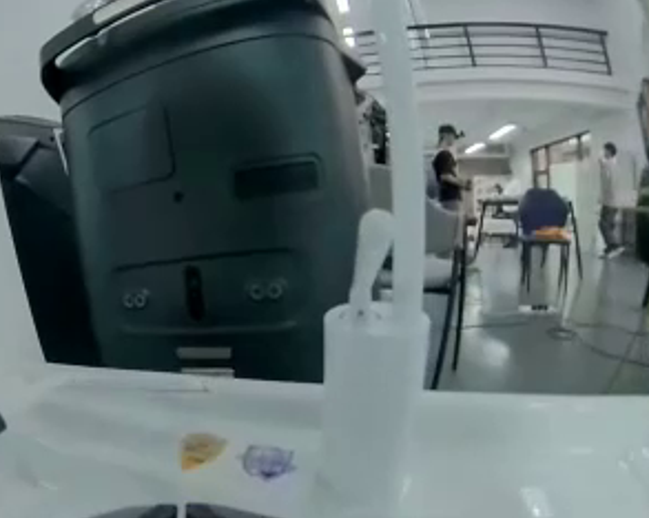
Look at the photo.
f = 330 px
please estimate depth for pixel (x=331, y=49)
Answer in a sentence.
It's 52.1 cm away.
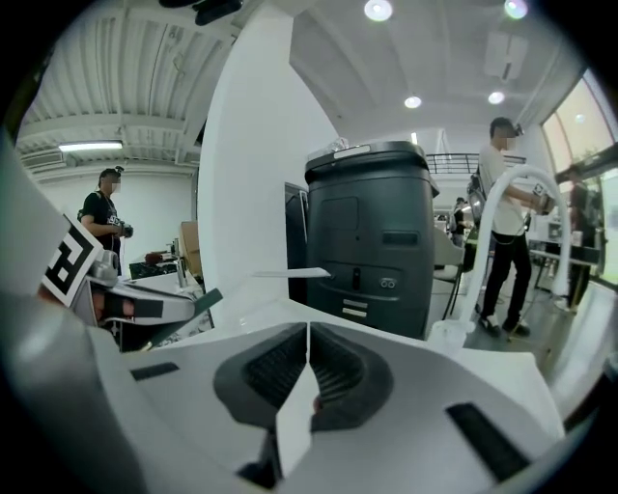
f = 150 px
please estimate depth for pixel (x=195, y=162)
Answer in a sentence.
It's 227.1 cm away.
